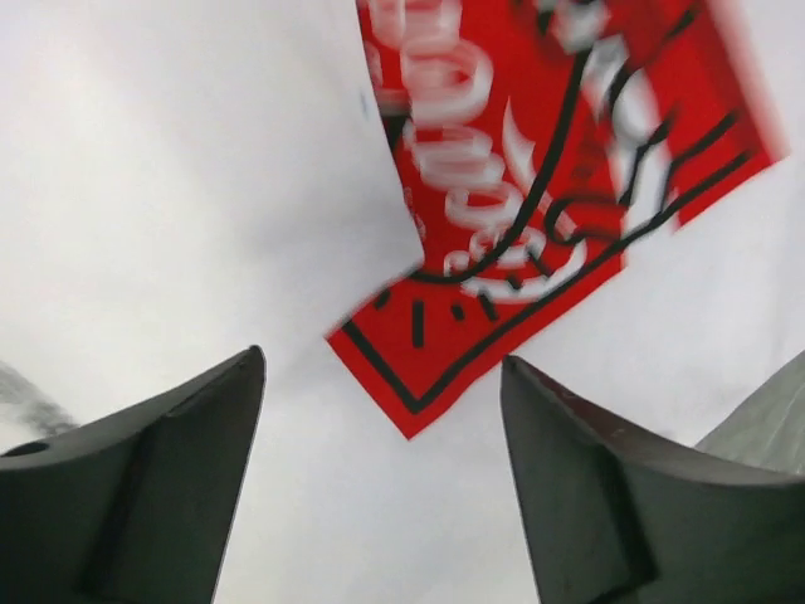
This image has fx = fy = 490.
Compared with the jaws, the white t-shirt at (205, 206) is off to the left.
In this image, the depth of the white t-shirt at (205, 206) is roughly 216 mm.
